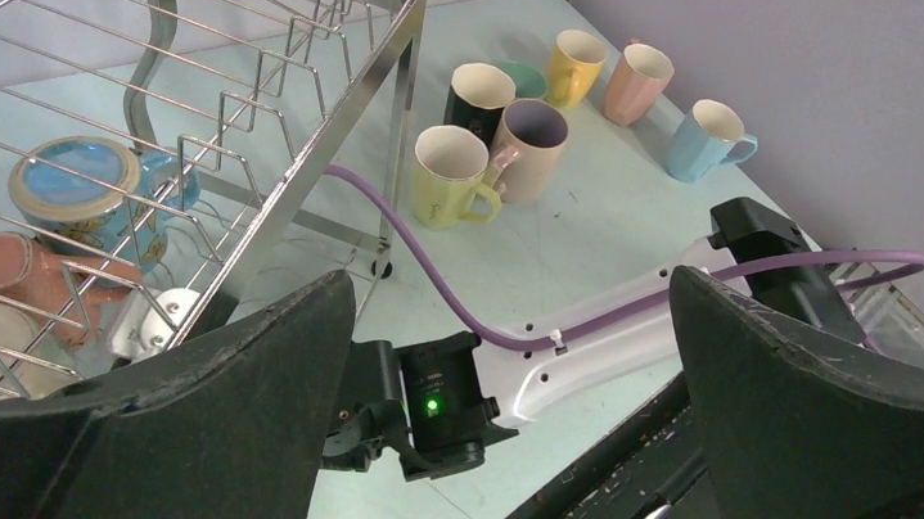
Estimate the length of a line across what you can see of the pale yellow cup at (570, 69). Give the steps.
Real span ≈ 7.3 cm
Edge pixels: (549, 62), (595, 78)
Apparent span = √((595 − 549)² + (78 − 62)²) = 49 px
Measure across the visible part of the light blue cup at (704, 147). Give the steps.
Real span ≈ 12.5 cm
Edge pixels: (675, 177), (737, 115)
Apparent span = √((737 − 675)² + (177 − 115)²) = 88 px
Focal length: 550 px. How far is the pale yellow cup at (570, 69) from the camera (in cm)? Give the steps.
Depth = focal length × real span ÷ apparent span = 550 × 7.3 ÷ 49 = 81.9 cm
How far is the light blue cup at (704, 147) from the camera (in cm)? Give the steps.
Depth = focal length × real span ÷ apparent span = 550 × 12.5 ÷ 88 = 78.1 cm
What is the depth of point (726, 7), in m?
0.887
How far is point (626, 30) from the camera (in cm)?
105.5
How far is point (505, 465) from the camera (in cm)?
54.4
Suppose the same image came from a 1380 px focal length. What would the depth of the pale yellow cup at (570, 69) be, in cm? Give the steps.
Depth = focal length × real span ÷ apparent span = 1380 × 7.3 ÷ 49 = 205.6 cm
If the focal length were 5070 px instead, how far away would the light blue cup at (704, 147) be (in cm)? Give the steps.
Depth = focal length × real span ÷ apparent span = 5070 × 12.5 ÷ 88 = 720.2 cm
